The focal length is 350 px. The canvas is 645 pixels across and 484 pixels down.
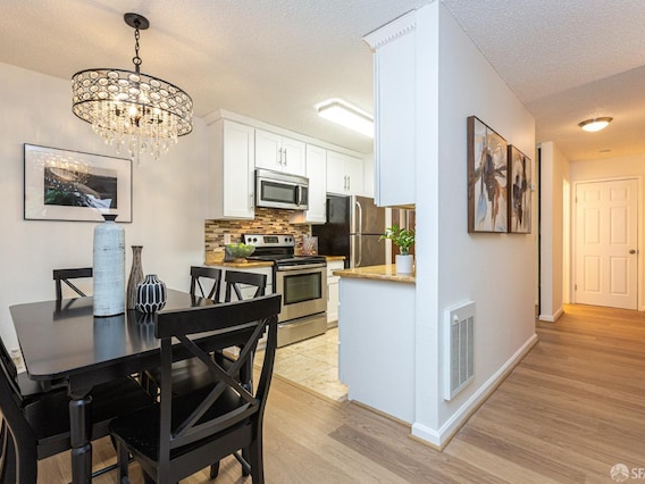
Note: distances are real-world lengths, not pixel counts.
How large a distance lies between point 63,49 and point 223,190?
63.5 inches

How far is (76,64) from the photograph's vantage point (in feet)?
8.44

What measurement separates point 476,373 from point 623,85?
2703mm

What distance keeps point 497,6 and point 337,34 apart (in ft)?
2.99

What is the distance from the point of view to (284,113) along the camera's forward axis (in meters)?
3.54

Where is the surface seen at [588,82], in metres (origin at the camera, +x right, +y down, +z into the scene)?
(2.17, -1.30, 2.82)

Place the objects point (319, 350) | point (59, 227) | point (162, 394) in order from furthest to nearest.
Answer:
1. point (319, 350)
2. point (59, 227)
3. point (162, 394)

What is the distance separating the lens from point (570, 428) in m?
2.05

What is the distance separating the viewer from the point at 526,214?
3263mm

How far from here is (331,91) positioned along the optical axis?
9.87 ft

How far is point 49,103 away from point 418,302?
3.16 m

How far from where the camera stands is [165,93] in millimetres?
2052

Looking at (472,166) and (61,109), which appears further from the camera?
(61,109)

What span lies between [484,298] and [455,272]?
0.56 metres

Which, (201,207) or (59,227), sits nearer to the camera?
(59,227)

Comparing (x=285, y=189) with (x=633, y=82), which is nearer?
(x=633, y=82)

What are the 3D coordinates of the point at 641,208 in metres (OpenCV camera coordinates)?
(4.76, -0.50, 5.17)

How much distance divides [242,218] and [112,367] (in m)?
2.69

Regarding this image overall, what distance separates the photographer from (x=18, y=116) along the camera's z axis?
103 inches

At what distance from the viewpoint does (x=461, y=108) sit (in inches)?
82.9

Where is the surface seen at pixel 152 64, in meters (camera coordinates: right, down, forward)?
(-1.25, -1.30, 2.55)

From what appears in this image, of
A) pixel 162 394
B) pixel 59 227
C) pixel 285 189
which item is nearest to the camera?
pixel 162 394

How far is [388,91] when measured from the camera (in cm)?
215
